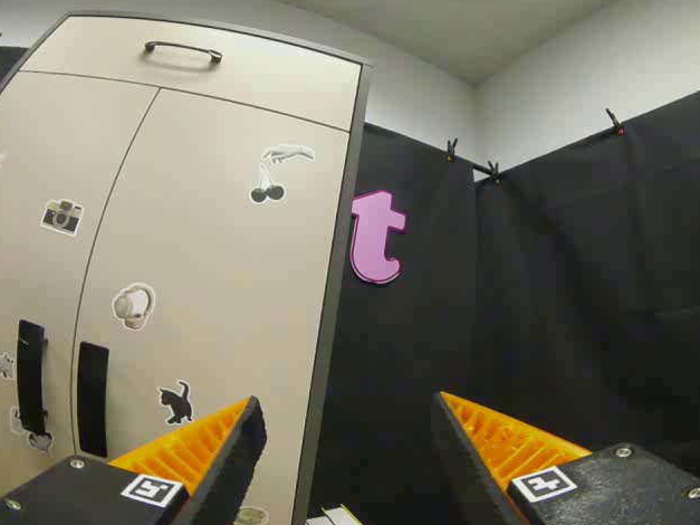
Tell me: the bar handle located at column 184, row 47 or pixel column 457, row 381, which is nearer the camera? the bar handle located at column 184, row 47
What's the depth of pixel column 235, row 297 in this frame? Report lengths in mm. ~352mm
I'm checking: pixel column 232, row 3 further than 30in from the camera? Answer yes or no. yes
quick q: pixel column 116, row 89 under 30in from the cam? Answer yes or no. yes
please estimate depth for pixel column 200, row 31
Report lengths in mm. ~404mm
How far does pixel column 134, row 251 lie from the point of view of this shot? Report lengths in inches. ~12.7in
